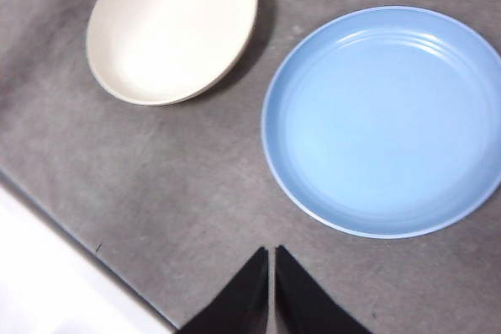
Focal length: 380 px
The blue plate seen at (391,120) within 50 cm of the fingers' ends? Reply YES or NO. YES
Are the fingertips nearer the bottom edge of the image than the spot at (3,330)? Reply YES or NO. NO
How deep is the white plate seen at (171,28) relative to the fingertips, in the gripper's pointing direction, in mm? 347 mm
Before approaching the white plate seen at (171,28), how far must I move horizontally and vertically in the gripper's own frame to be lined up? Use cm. left by 11.0 cm / up by 6.4 cm
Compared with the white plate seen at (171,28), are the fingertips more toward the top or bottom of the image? bottom
